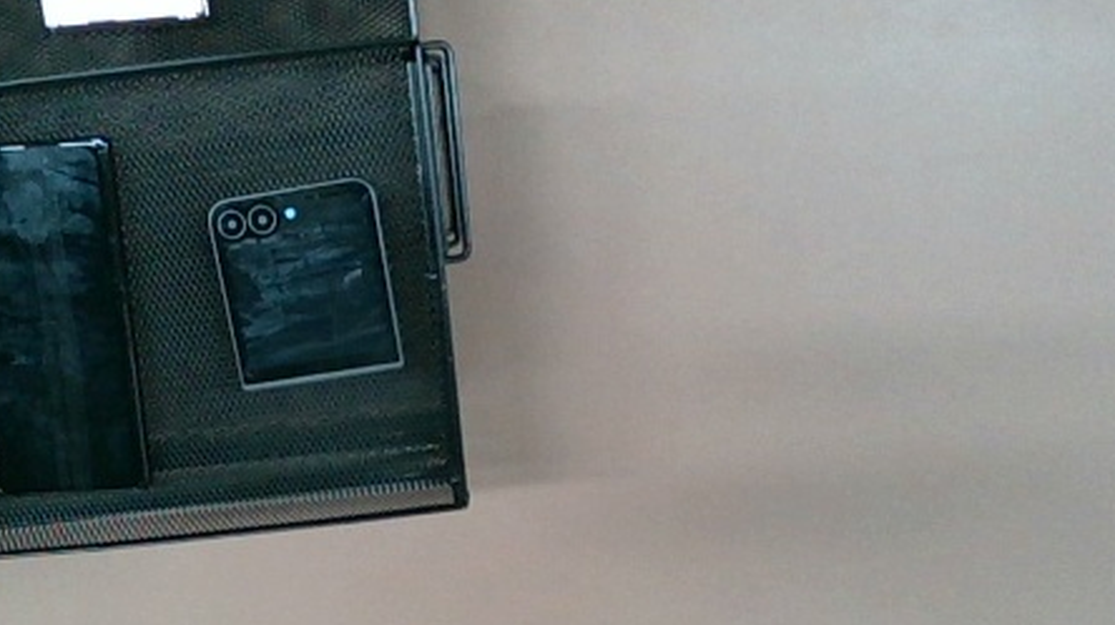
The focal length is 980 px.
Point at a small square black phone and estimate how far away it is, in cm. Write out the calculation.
Location: (300, 254)
Endpoints: (289, 188), (320, 379)
Size in pixels = √((320 - 289)² + (379 - 188)²) = 193 px
Actual size ≈ 8.5 cm
Distance from the camera = focal length × actual size / size in pixels = 980 × 8.5 / 193 = 43.2 cm
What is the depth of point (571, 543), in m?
0.59
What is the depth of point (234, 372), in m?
0.44
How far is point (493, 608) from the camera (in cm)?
60.5
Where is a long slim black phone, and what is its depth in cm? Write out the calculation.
Location: (33, 207)
Endpoints: (25, 147), (66, 491)
Size in pixels = √((66 - 25)² + (491 - 147)²) = 346 px
Actual size ≈ 15.2 cm
Distance from the camera = focal length × actual size / size in pixels = 980 × 15.2 / 346 = 43.1 cm
